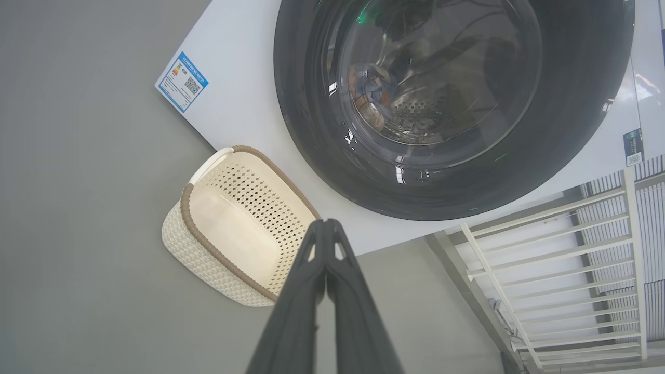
20 centimetres: is pixel <499, 85> farther than that from the camera? Return a boolean.
Answer: true
Tell me the distance from the viewpoint to pixel <584, 85>. I need it in cm.
Answer: 29.9 centimetres
What's the range from the camera to pixel <215, 40>? I need it in cm.
Answer: 40.9 centimetres
Which of these is closer to the viewer: pixel <183, 346> or pixel <469, 245>?
Answer: pixel <183, 346>
How far into the scene is pixel <597, 142>, counting from the camera? I need it in cm.
Answer: 35.6 centimetres
I'd like the distance from the camera to pixel <375, 139>. I need it in cm.
Answer: 46.3 centimetres
